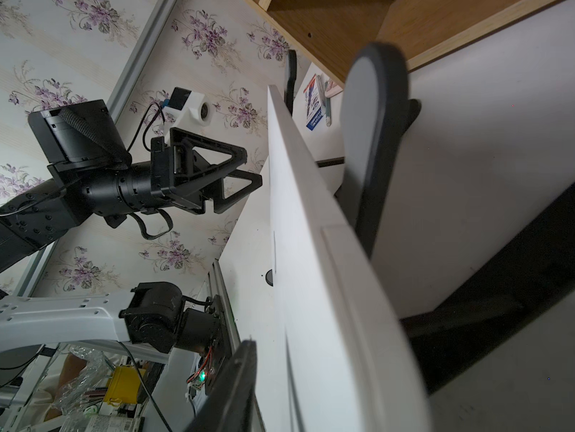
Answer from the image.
Q: how far away is the spot at [381, 26] from the spot at [165, 145]
Answer in mm.
A: 325
Q: Taking 100 mm as the threshold, is the spot at [205, 144] beyond it from the camera? (Y/N)
A: Y.
Q: Okay, the spot at [543, 381] versus the spot at [61, 337]: which one's closer to the camera?
A: spot at [543, 381]
Q: The spot at [381, 26] is how far from the camera? Answer in mm.
A: 335
